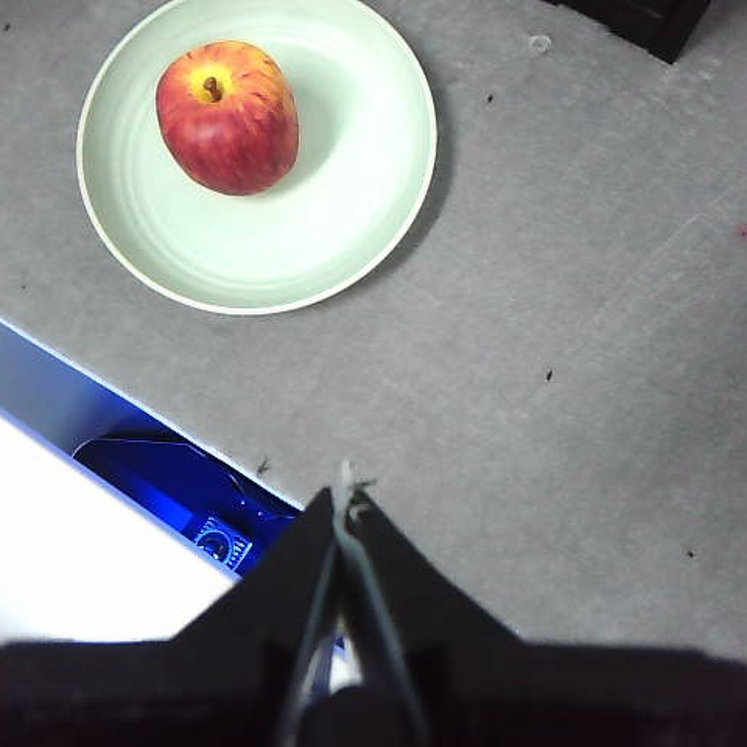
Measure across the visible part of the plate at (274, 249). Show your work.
Physical span ≈ 19.7 cm
Opposite edges: (77, 157), (434, 157)
Span in pixels = 434 - 77 = 357 px
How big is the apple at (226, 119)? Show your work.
Physical span ≈ 6.7 cm
Opposite edges: (165, 140), (292, 98)
Span in pixels = √((292 - 165)² + (140 - 98)²) = 134 px
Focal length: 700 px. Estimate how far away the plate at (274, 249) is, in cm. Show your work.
Distance = focal length × physical span / span in pixels = 700 × 19.7 / 357 = 38.6 cm
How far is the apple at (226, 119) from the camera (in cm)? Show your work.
Distance = focal length × physical span / span in pixels = 700 × 6.7 / 134 = 35.0 cm
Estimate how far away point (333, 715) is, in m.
0.081
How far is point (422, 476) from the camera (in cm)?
37.2
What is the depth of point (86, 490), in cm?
37.4
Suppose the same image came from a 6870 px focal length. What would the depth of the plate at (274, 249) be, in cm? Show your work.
Distance = focal length × physical span / span in pixels = 6870 × 19.7 / 357 = 379.1 cm
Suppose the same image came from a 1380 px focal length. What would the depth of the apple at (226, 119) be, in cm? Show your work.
Distance = focal length × physical span / span in pixels = 1380 × 6.7 / 134 = 69.0 cm
